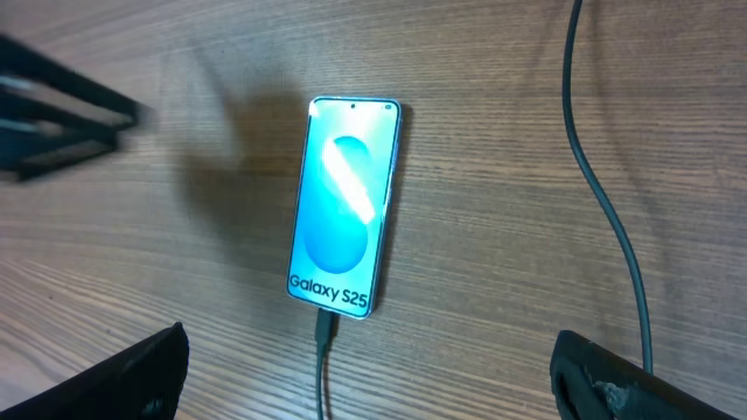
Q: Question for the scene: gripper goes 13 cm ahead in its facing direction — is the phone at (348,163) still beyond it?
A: Yes
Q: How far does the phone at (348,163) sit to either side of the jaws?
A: 1.6 cm to the left
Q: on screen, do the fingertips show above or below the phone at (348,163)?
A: Below
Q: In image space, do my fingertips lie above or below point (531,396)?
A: Above
